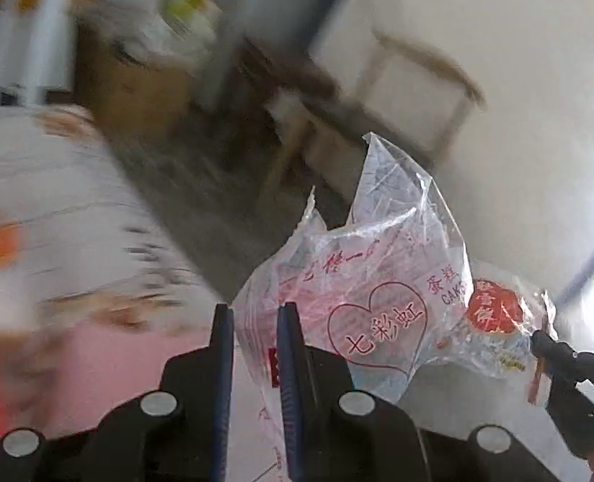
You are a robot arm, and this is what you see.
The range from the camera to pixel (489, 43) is 138 cm.
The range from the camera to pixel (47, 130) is 46 cm.
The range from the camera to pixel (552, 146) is 130 cm.
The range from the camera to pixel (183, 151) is 155 cm.
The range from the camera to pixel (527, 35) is 129 cm.
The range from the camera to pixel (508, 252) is 144 cm.
